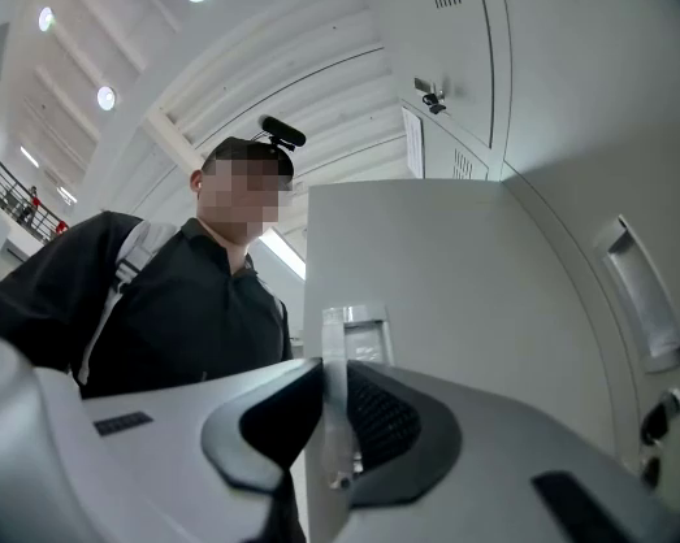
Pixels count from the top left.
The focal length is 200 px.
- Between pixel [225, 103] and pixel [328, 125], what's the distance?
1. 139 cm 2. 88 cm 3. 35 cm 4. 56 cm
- 2
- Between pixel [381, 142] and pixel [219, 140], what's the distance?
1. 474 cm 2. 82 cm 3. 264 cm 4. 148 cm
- 4
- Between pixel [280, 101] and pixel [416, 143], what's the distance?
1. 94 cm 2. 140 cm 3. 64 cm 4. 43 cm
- 2
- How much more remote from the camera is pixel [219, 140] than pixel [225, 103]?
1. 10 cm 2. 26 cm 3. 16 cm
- 2
